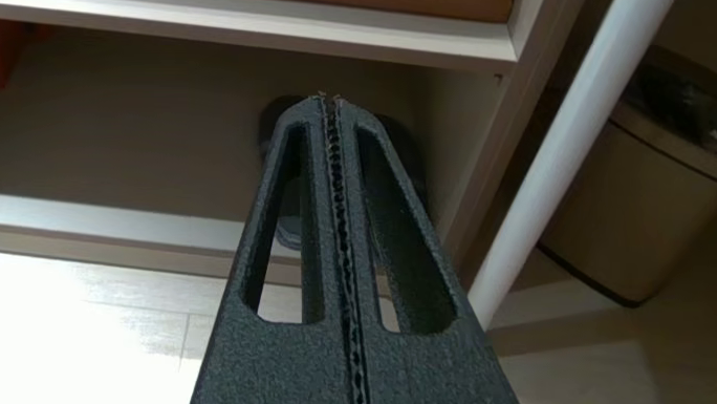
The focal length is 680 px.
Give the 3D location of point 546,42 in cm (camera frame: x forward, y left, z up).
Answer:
(65.3, -17.2, 14.9)

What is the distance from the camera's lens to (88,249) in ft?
2.997

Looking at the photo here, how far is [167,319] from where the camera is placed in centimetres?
90.1

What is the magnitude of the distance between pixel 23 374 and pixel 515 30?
697 millimetres

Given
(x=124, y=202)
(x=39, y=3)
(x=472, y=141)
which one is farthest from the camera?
(x=124, y=202)

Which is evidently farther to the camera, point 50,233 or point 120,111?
point 120,111

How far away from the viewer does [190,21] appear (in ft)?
2.073

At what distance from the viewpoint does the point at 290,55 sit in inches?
46.25

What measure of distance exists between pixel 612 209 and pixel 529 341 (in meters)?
0.209

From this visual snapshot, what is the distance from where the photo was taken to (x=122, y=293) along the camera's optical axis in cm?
91.1

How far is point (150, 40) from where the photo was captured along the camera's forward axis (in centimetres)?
114.3

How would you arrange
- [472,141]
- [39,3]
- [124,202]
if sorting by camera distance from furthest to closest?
[124,202], [472,141], [39,3]

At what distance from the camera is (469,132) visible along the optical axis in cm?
81.0

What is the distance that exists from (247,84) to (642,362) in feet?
2.321

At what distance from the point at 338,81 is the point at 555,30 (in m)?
0.554

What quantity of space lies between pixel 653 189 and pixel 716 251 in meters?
0.325

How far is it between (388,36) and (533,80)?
147mm

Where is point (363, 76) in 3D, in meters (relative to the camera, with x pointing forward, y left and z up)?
(1.173, -0.007, 0.217)

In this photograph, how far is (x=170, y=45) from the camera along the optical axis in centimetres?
114.4

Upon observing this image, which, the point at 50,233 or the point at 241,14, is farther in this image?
the point at 50,233

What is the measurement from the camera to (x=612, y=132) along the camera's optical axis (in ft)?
2.981

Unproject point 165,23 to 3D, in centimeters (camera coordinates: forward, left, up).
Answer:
(62.9, 18.5, 17.1)

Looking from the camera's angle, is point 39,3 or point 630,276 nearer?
point 39,3
